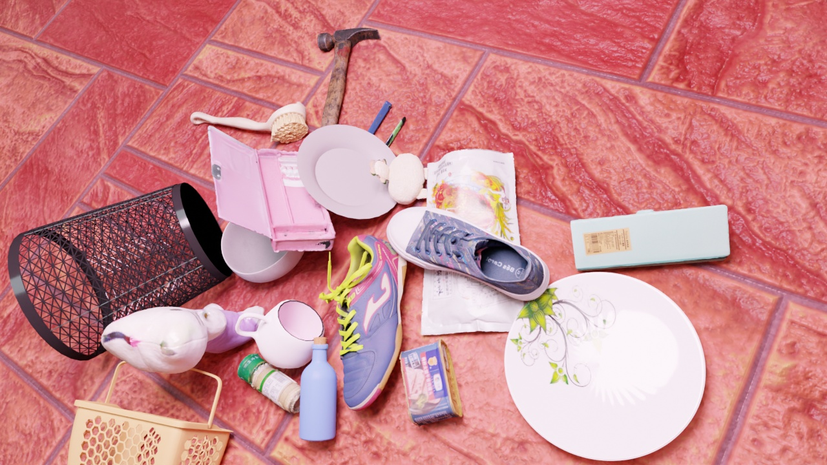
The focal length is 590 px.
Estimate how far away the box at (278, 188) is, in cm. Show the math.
Opposite edges: (208, 127), (330, 249)
Physical span: about 25.9 cm
Apparent span = sqrt((330 - 208)^2 + (249 - 127)^2) = 173 px
Depth = focal length * physical span / apparent span = 590 * 25.9 / 173 = 88.3 cm
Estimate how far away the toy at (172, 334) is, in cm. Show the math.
Opposite edges: (102, 346), (248, 337)
Physical span: about 20.4 cm
Apparent span = sqrt((248 - 102)^2 + (346 - 337)^2) = 146 px
Depth = focal length * physical span / apparent span = 590 * 20.4 / 146 = 82.4 cm
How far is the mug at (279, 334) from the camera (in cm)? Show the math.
Opposite edges: (235, 329), (323, 329)
Physical span: about 12.4 cm
Apparent span = 323 - 235 = 88 px
Depth = focal length * physical span / apparent span = 590 * 12.4 / 88 = 83.1 cm
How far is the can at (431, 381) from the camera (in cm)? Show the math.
Opposite edges: (423, 345), (438, 421)
Physical span: about 9.9 cm
Apparent span = sqrt((438 - 423)^2 + (421 - 345)^2) = 77 px
Depth = focal length * physical span / apparent span = 590 * 9.9 / 77 = 75.9 cm
